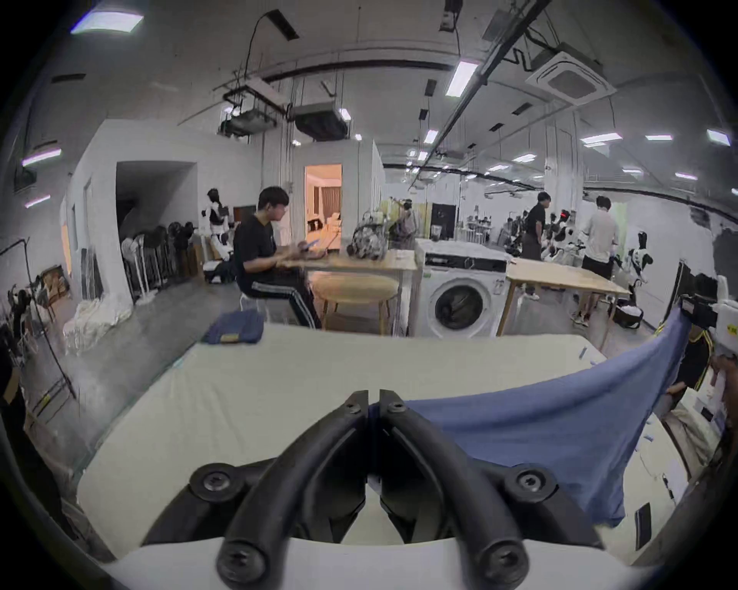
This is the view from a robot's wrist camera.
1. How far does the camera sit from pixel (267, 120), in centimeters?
Roughly 385.6 centimeters.
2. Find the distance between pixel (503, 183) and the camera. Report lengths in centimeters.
It's about 636.8 centimeters away.
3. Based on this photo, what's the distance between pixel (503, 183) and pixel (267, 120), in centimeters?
Around 783.0 centimeters.
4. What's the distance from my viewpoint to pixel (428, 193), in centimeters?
About 718.1 centimeters from the camera.
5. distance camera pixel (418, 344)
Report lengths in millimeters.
Maybe 899 millimeters.
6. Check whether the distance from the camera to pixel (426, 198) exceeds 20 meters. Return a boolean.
false
